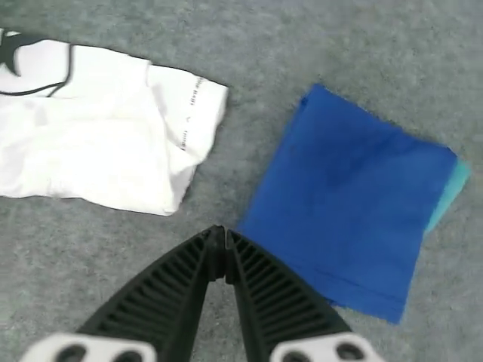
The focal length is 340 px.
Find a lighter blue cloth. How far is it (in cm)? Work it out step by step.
Position in the image: (453, 188)
Endpoints: (438, 221), (465, 162)
Size in pixels = √((465 − 438)² + (221 − 162)²) = 65 px
True size ≈ 6.2 cm
Distance from the camera = focal length × true size / size in pixels = 340 × 6.2 / 65 = 32.4 cm
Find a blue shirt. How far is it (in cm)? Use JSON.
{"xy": [350, 218], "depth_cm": 28.0}
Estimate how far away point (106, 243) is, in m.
0.281
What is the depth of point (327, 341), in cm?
7.5
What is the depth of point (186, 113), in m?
0.278
